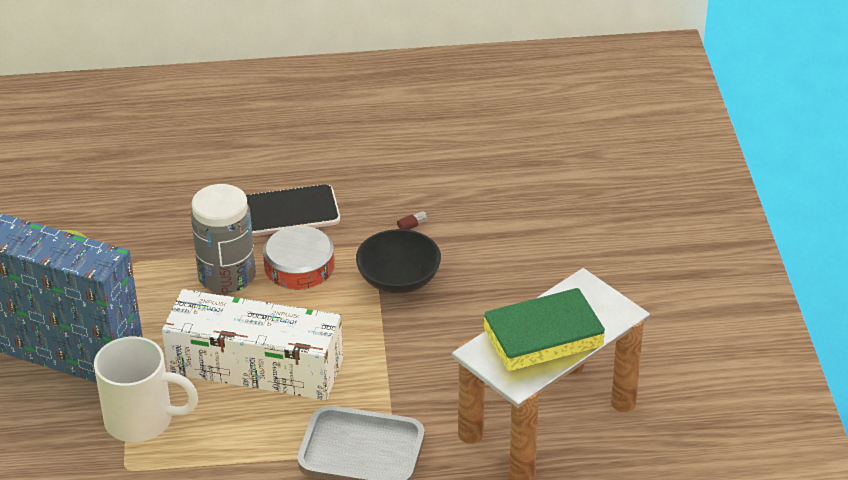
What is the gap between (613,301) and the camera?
2.042 meters

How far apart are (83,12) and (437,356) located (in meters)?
0.744

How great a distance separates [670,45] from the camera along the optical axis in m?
2.628

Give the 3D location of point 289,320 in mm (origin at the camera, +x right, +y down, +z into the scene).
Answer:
(-151, 90, 2113)

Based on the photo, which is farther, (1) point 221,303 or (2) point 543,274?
(2) point 543,274

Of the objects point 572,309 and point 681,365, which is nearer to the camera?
point 572,309

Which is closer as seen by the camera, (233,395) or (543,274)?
(233,395)

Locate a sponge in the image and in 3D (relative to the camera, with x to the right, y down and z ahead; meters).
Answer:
[543, 329], at (0.125, 0.094, 1.975)

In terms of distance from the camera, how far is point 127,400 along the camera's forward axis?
6.654ft

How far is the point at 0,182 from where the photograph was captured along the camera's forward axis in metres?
2.415

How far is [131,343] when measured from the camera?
2072mm

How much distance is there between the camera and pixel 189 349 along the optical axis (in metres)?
2.115

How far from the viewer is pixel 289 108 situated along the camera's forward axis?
252.7 centimetres

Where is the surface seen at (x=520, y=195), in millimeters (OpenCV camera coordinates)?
(122, -56, 2385)

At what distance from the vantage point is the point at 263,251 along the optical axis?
226.0 centimetres

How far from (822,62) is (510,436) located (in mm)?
1957

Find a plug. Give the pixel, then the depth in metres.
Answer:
(411,221), 2.332 metres

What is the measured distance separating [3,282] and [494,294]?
0.573 m

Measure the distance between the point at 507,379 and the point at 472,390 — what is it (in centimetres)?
6.9
